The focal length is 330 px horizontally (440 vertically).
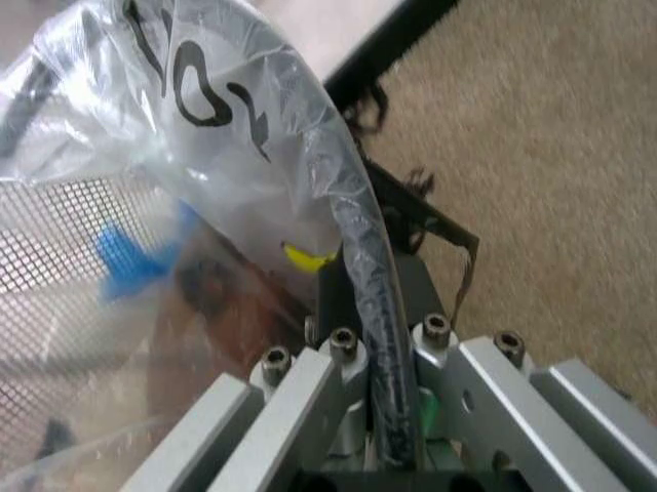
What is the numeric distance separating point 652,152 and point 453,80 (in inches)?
7.28

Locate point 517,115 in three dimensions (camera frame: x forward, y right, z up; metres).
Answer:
(0.332, 0.194, 0.099)

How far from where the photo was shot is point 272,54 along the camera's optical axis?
0.107m

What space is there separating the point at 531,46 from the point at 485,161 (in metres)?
0.100

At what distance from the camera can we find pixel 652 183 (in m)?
0.257

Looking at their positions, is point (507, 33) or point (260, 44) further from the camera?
point (507, 33)

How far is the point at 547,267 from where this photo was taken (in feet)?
0.932

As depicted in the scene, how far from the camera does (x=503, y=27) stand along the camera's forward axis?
359 millimetres

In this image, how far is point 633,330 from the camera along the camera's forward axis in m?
0.241

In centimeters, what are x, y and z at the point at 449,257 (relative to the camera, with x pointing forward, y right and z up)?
(33.7, 12.6, -0.8)

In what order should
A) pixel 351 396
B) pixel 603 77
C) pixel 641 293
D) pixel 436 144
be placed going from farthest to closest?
pixel 436 144 > pixel 603 77 > pixel 641 293 > pixel 351 396

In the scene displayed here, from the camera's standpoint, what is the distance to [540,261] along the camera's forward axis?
288 millimetres

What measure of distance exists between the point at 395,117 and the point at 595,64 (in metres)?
0.194

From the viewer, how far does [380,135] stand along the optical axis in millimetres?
418

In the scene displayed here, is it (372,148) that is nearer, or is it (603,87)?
(603,87)

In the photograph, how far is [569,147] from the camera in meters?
0.298
